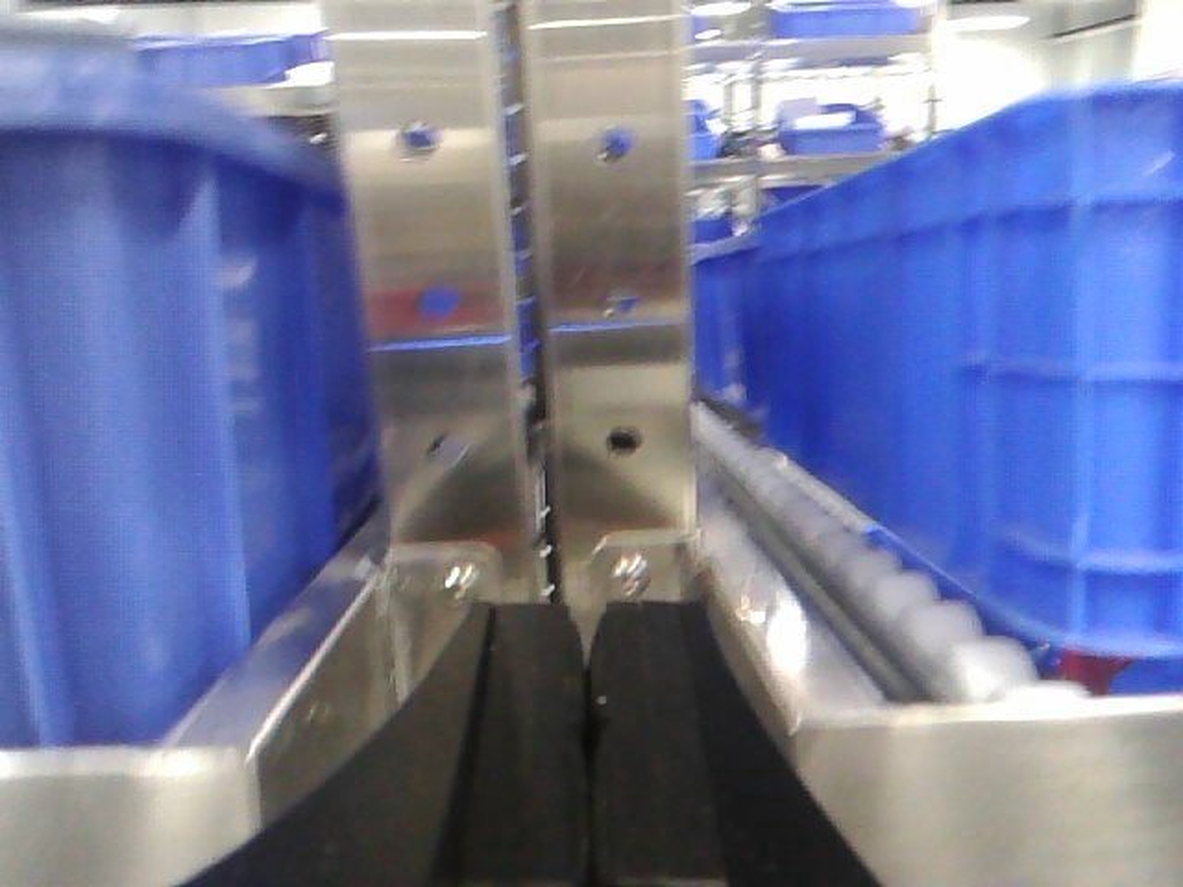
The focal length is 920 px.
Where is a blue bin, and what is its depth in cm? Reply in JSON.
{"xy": [975, 296], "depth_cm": 29.2}
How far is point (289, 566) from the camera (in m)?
0.300
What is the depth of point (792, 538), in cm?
41.5
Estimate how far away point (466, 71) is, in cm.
26.5
